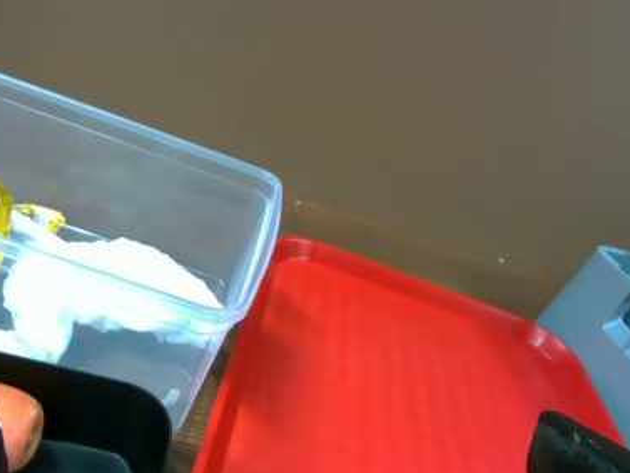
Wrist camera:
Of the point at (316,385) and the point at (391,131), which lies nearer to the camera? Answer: The nearer one is the point at (316,385).
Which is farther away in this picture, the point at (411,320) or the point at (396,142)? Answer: The point at (396,142) sits farther back.
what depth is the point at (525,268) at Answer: Estimated at 69.6 cm.
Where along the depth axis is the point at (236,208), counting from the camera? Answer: I'd say 40.1 cm.
